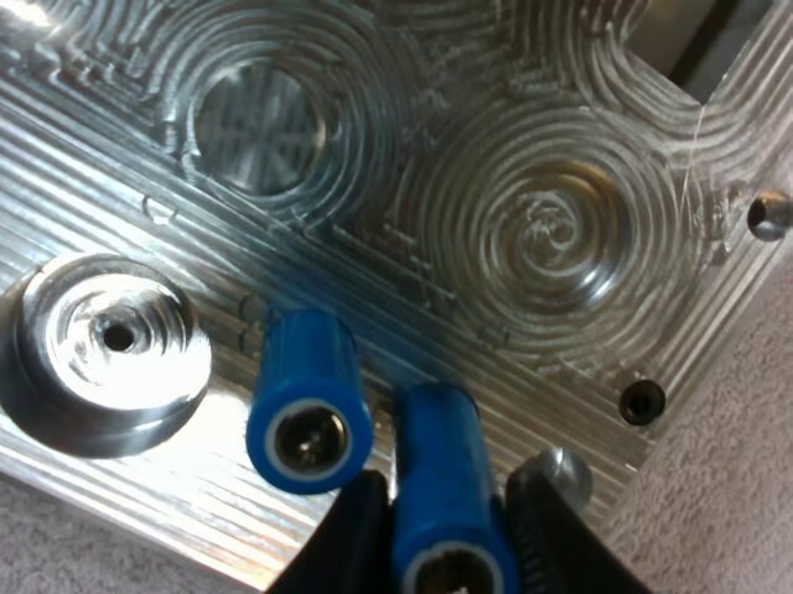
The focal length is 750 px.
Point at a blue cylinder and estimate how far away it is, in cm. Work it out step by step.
Position in the image: (310, 421)
Edges: (253, 401), (363, 401)
Span in the image = 363 - 253 = 110 px
Real span ~ 1.6 cm
Distance = focal length * real span / span in the image = 750 * 1.6 / 110 = 10.9 cm
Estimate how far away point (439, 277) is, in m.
0.151
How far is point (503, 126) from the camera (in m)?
0.146
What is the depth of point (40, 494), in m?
0.149
